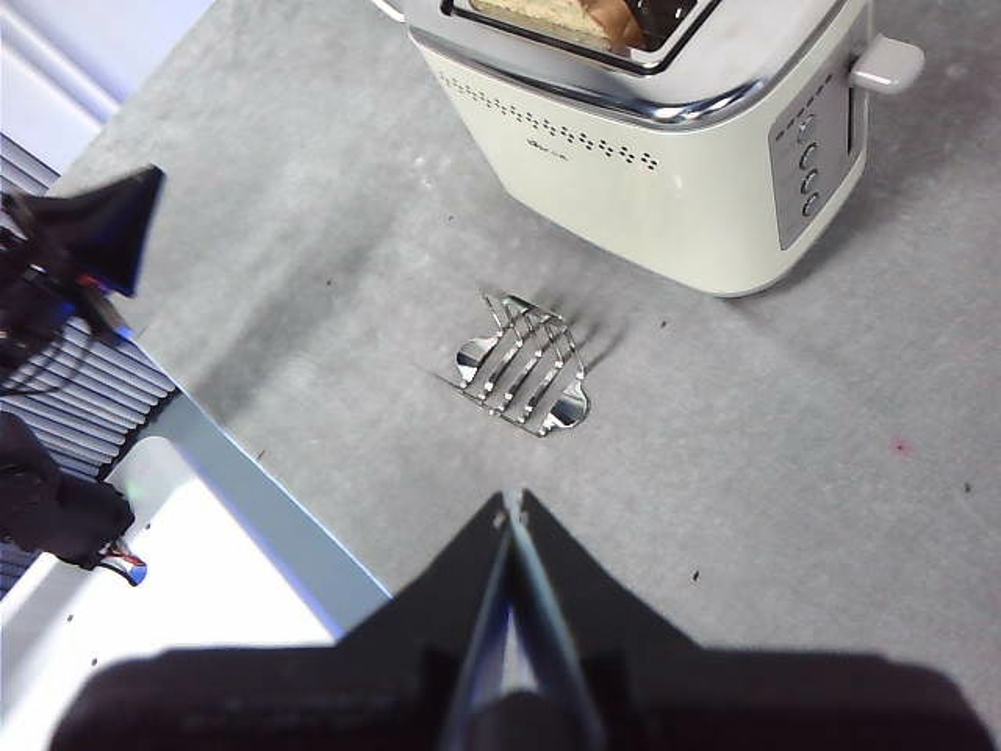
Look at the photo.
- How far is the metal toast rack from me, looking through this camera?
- approximately 49.8 cm
